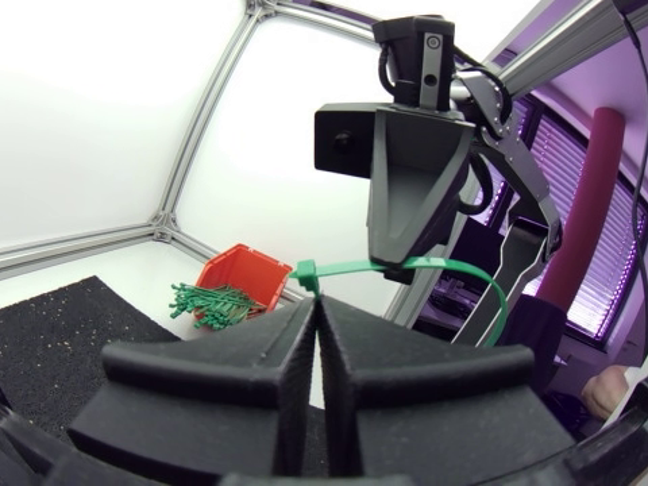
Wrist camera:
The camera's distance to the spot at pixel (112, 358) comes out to 3.8 cm.
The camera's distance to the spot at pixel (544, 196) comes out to 33.2 cm.
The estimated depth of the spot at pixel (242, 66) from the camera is 74.9 cm.
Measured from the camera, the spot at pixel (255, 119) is 77.3 cm away.
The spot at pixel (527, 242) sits 36.9 cm from the camera.
